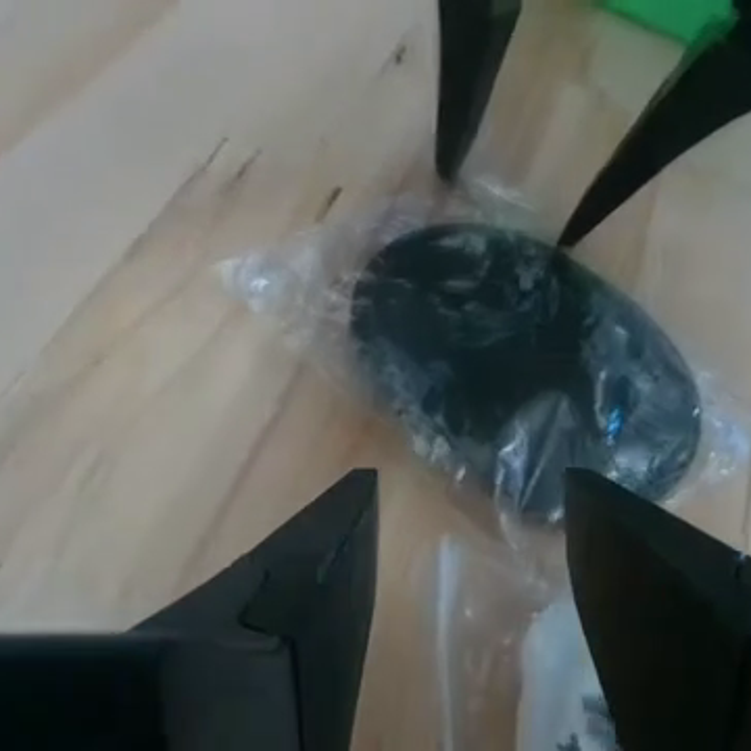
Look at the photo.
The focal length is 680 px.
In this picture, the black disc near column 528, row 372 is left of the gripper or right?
Right
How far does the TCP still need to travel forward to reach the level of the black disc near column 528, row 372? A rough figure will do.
7 centimeters
